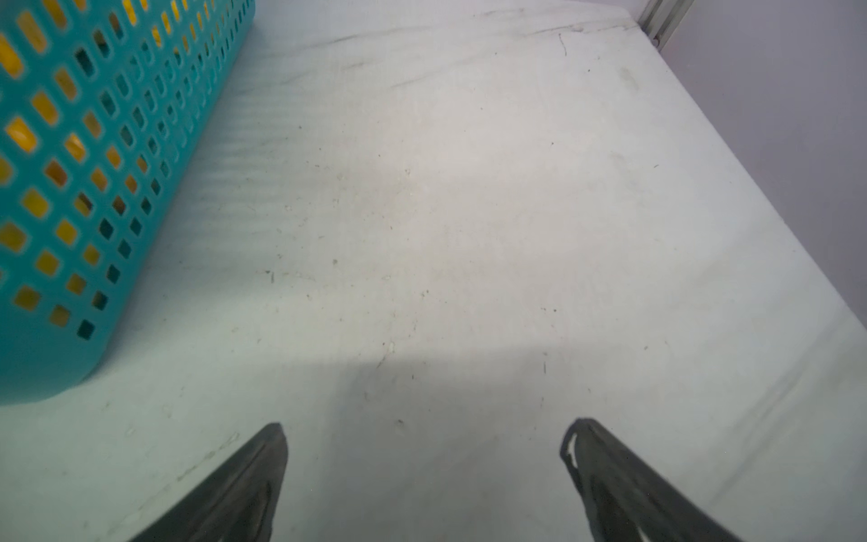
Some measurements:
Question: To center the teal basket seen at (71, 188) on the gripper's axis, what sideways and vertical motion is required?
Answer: 11.7 cm to the left, then 6.5 cm up

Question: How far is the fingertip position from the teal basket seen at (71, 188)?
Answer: 13.8 cm

